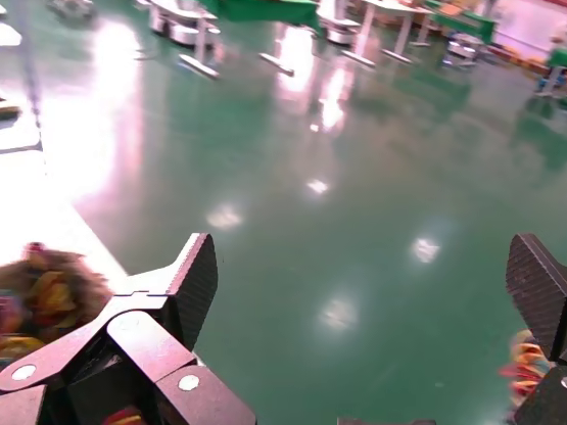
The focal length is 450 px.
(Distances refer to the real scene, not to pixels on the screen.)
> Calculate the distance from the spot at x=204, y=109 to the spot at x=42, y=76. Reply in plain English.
Around 1.1 m, point to point.
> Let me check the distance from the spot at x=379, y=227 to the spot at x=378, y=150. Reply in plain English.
Close to 0.8 m.
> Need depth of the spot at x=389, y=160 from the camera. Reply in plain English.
I'd say 2.7 m.
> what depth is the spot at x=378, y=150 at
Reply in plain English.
Roughly 2.8 m.
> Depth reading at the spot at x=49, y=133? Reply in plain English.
It's about 2.5 m away.
